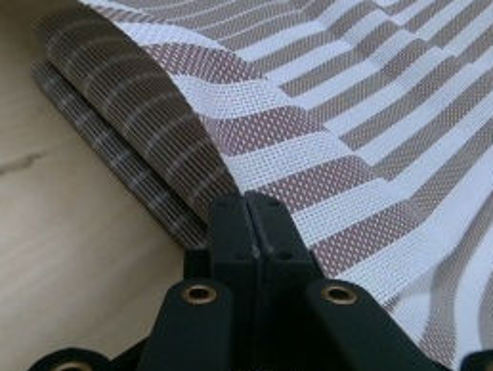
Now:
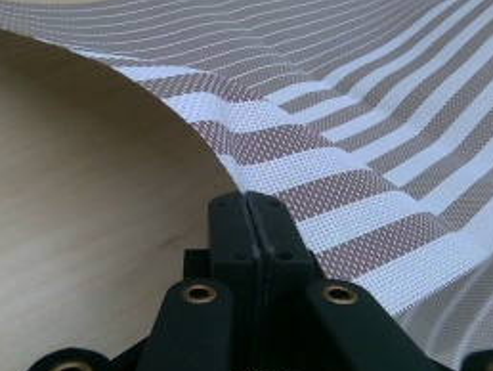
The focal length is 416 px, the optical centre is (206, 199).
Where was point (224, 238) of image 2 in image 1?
on the gripper
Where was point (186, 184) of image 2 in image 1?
out of view
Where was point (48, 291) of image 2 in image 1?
out of view
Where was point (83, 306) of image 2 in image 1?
out of view
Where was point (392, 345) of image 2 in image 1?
on the gripper
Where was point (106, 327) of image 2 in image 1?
out of view
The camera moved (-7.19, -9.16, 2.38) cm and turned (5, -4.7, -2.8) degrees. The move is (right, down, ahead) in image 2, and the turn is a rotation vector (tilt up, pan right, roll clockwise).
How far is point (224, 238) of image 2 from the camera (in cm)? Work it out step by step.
Same point in image 1: it moves with the camera, so can't triangulate
Estimated depth ≈ 8.9 cm
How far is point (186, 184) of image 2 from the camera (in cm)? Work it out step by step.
Same point in image 1: out of view, so can't triangulate
Estimated depth ≈ 22.4 cm
